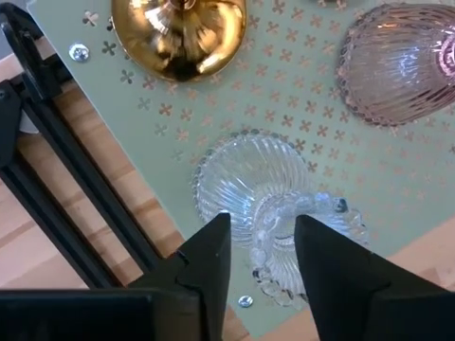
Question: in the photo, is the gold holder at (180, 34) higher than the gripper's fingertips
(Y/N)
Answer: Y.

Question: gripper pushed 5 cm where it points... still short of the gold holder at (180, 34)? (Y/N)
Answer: Y

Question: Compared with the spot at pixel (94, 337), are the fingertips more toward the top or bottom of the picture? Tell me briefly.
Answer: The fingertips are nearer the top of the picture than the spot at pixel (94, 337).

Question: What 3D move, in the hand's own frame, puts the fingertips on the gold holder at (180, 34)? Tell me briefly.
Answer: Shift 3.7 cm left, 6.8 cm up and 6.3 cm forward.

